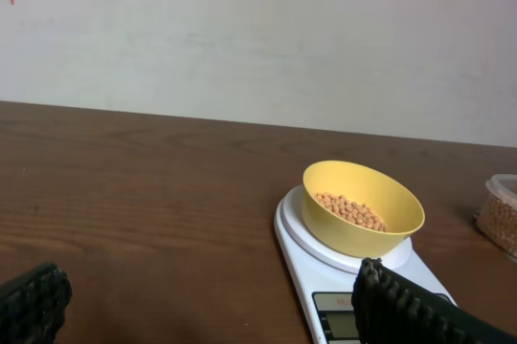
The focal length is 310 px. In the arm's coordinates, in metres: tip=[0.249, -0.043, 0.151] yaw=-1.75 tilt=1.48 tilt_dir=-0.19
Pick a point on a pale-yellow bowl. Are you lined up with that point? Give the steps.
Pale-yellow bowl: at (364, 207)
Going straight down, the gripper lands: below the image
Error right in the image ≈ 0.193 m
Error up in the image ≈ 0.220 m
Image right, in the arm's axes = (cos(yaw), sin(yaw)) = (cos(-1.75), sin(-1.75)) = (-0.178, -0.984)
Image up, in the arm's axes = (-sin(yaw), cos(yaw)) = (0.984, -0.178)
Move = error right × image right + error up × image up = 0.193 × (-0.178, -0.984) + 0.220 × (0.984, -0.178) = (0.182, -0.229) m
Target = tip + move = (0.249, -0.043) + (0.182, -0.229) = (0.431, -0.272) m
Distance to move = √(0.182² + (-0.229)²) = 0.293 m
Lined up (within 0.02 m)? 0.293 ≥ 0.02, so no
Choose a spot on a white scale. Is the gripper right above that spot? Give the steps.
White scale: at (307, 257)
Going straight down, the gripper lands: below the image
Error right in the image ≈ 0.116 m
Error up in the image ≈ 0.154 m
Image right, in the arm's axes = (cos(yaw), sin(yaw)) = (cos(-1.75), sin(-1.75)) = (-0.178, -0.984)
Image up, in the arm's axes = (-sin(yaw), cos(yaw)) = (0.984, -0.178)
Move = error right × image right + error up × image up = 0.116 × (-0.178, -0.984) + 0.154 × (0.984, -0.178) = (0.131, -0.142) m
Target = tip + move = (0.249, -0.043) + (0.131, -0.142) = (0.380, -0.185) m
Distance to move = √(0.131² + (-0.142)²) = 0.193 m
Lined up (within 0.02 m)? 0.193 ≥ 0.02, so no
